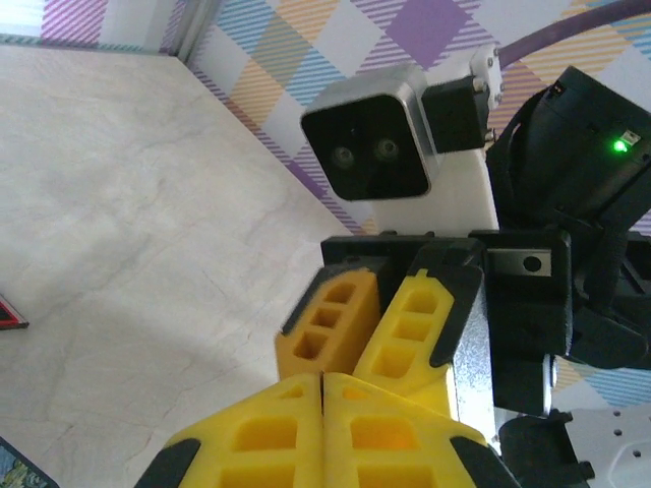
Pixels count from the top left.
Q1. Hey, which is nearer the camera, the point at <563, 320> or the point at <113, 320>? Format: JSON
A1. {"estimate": "point at <563, 320>"}

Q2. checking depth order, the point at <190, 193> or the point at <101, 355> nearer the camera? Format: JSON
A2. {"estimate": "point at <101, 355>"}

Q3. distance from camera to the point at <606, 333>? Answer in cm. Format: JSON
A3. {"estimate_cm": 20.2}

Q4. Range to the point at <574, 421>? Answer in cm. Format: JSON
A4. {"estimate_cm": 35.1}

